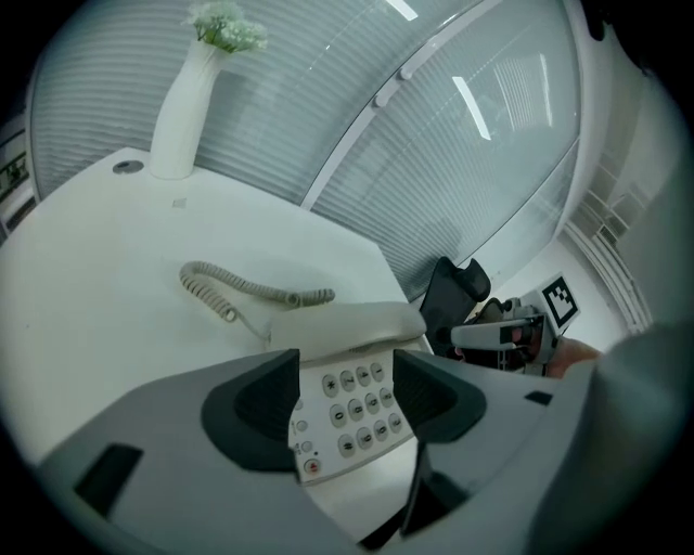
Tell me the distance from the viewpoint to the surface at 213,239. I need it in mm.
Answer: In camera coordinates, the surface at 213,239 has a depth of 201 mm.
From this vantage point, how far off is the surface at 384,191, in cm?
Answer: The estimated depth of the surface at 384,191 from the camera is 50.4 cm.
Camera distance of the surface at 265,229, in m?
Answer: Along the camera's viewing axis, the surface at 265,229 is 0.283 m out.
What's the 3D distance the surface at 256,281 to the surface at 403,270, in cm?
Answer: The distance separating the surface at 256,281 and the surface at 403,270 is roughly 83.9 cm.
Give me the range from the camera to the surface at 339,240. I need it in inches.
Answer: The distance between the lens and the surface at 339,240 is 17.1 in.
